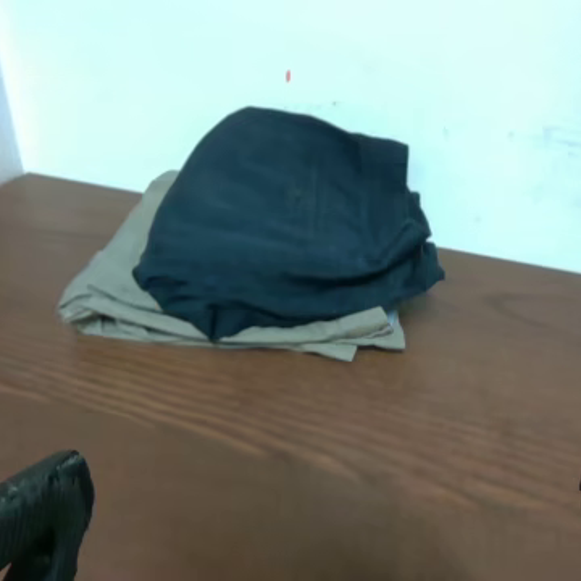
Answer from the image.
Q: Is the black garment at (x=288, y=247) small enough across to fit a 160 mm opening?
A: No
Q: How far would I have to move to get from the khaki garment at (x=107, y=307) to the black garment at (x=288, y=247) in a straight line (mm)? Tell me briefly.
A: Roughly 149 mm in a straight line.
